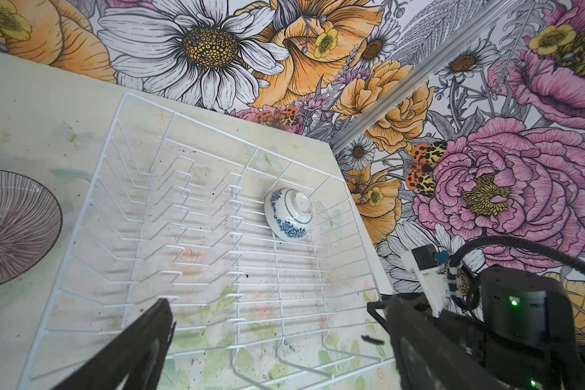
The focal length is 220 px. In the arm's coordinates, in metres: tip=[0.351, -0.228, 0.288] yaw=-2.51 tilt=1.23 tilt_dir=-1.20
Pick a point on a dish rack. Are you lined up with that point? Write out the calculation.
Dish rack: at (172, 235)
Going straight down, the gripper lands at: (147, 356)
Gap right in the picture ~ -0.014 m, after correcting for the viewing angle (in raw pixels, the point is right of the landing spot)
Gap up in the picture ~ 0.145 m
Picture right, in the arm's axes = (cos(yaw), sin(yaw)) = (cos(-2.51), sin(-2.51)) = (-0.807, -0.590)
Picture up, in the arm's axes = (-sin(yaw), cos(yaw)) = (0.590, -0.807)
Move = gap right * picture right + gap up * picture up = -0.014 * (-0.807, -0.590) + 0.145 * (0.590, -0.807) = (0.097, -0.109) m
Target = tip + move = (0.351, -0.228) + (0.097, -0.109) = (0.448, -0.337) m
Length of the move = sqrt(0.097**2 + (-0.109)**2) = 0.146 m
Lined up (within 0.02 m)? 0.146 >= 0.02, so no
